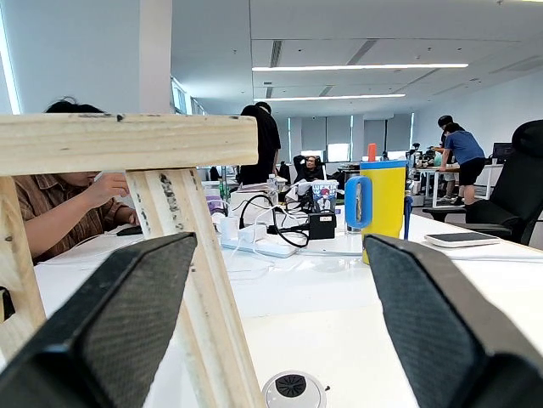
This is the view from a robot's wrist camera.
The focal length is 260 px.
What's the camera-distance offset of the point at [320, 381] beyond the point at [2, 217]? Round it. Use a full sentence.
The difference in camera distance, the point at [320, 381] minus the point at [2, 217], is 6 cm.
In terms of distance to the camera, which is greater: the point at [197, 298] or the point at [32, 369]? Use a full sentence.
Given the point at [197, 298] and the point at [32, 369], the farther one from the lens is the point at [197, 298].
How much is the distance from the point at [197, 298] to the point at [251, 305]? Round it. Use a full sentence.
Measured point to point, the point at [197, 298] and the point at [251, 305] are 27 cm apart.
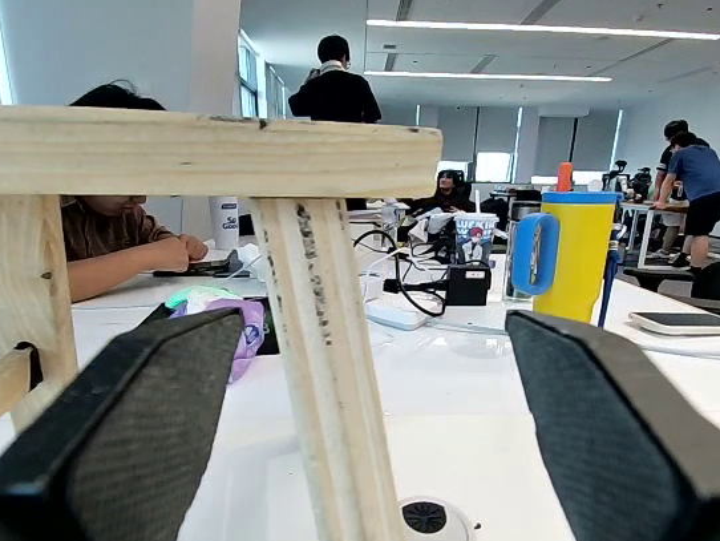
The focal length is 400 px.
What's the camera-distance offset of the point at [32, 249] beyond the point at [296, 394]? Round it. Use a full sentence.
The difference in camera distance, the point at [32, 249] minus the point at [296, 394], is 6 cm.
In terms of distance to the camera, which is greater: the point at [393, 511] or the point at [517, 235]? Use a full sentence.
Given the point at [393, 511] and the point at [517, 235], the farther one from the lens is the point at [517, 235].
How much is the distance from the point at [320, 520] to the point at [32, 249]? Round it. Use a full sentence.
Measured point to point, the point at [320, 520] and the point at [32, 249] are 20 cm apart.
